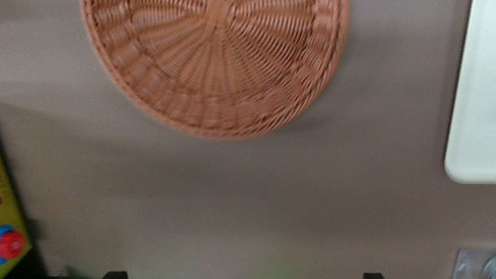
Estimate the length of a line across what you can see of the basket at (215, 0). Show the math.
Physical size ~ 29.1 cm
Edges: (84, 19), (347, 19)
Size in the image = 347 - 84 = 263 px
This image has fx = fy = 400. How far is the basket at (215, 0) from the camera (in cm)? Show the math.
Distance from the camera = focal length * physical size / size in the image = 400 * 29.1 / 263 = 44.3 cm
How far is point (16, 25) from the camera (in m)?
0.506
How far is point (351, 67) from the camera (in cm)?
49.4
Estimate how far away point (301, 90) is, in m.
0.469
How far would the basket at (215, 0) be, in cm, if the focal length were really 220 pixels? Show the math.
Distance from the camera = focal length * physical size / size in the image = 220 * 29.1 / 263 = 24.3 cm
